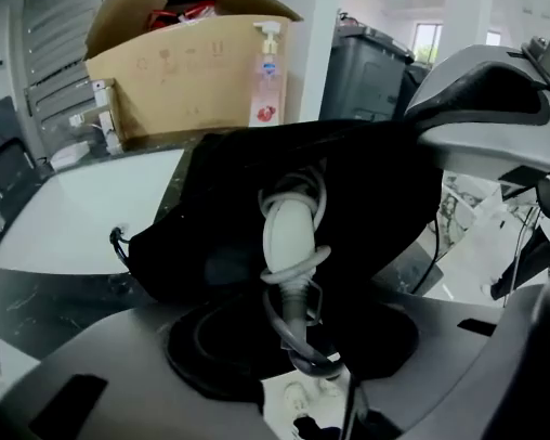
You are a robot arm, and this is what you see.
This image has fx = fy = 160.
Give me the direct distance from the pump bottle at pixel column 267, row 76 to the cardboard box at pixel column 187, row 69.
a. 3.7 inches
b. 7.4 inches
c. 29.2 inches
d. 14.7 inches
b. 7.4 inches
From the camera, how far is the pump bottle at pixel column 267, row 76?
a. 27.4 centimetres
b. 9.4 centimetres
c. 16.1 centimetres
a. 27.4 centimetres
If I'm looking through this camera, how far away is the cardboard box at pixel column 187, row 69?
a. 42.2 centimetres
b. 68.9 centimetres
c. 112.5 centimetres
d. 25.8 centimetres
d. 25.8 centimetres
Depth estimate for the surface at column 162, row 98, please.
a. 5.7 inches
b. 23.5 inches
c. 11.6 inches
c. 11.6 inches
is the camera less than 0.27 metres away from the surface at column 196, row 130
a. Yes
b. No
b. No
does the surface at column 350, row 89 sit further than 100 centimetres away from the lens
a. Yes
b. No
b. No
